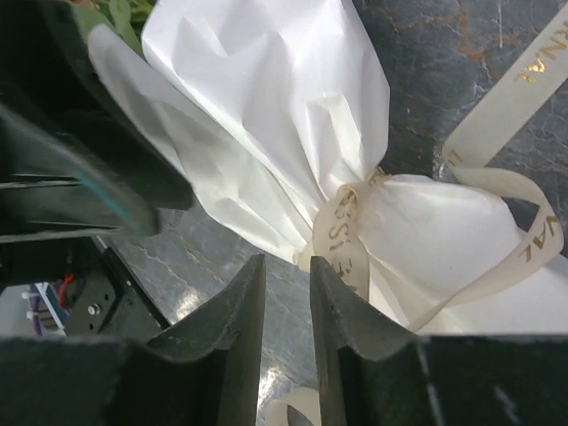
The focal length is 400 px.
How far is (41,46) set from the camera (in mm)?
189

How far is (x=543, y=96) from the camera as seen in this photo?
0.198 m

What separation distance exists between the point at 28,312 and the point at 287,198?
426mm

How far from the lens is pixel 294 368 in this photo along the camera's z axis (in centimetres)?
27.7

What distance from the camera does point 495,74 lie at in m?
0.211

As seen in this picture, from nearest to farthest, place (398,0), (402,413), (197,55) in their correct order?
1. (402,413)
2. (197,55)
3. (398,0)

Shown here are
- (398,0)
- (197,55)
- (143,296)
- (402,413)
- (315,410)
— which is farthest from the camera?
(143,296)

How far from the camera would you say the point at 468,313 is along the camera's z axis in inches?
6.47

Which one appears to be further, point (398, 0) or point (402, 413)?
point (398, 0)

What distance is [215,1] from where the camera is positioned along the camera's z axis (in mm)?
183

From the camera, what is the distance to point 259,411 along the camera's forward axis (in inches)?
11.57

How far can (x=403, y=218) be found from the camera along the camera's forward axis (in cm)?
18.5

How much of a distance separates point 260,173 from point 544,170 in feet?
0.482

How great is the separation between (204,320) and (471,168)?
18.1cm

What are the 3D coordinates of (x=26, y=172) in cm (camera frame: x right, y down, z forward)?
(-10.6, -1.7, 16.5)

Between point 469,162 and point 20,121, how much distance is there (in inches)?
8.36

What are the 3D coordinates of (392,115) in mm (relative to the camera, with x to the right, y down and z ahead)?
(66, -60, 242)

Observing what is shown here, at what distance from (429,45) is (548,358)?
235 millimetres

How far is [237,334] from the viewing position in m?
0.091

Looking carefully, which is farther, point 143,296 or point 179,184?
point 143,296

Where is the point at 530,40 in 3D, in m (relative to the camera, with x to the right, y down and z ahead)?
(0.128, -0.089, 0.202)

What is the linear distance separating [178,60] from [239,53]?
0.092ft
